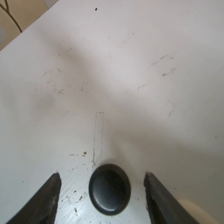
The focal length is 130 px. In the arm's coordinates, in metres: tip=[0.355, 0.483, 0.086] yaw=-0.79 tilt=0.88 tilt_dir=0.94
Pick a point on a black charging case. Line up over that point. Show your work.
Black charging case: pixel (109, 189)
Going straight down, the gripper lands at: (109, 174)
Offset right in the picture ≈ 0.001 m
Offset up in the picture ≈ -0.013 m
Picture right, in the arm's axes = (cos(yaw), sin(yaw)) = (cos(-0.79), sin(-0.79)) = (0.704, -0.710)
Picture up, in the arm's axes = (-sin(yaw), cos(yaw)) = (0.710, 0.704)
Move = offset right · picture right + offset up · picture up = 0.001 · (0.704, -0.710) + (-0.013) · (0.710, 0.704) = (-0.009, -0.010) m
Target = tip + move = (0.355, 0.483) + (-0.009, -0.010) = (0.346, 0.473) m
Length of the move = √((-0.009)² + (-0.010)²) = 0.013 m
Lined up before the move (within 0.02 m)? 0.013 < 0.02, so yes
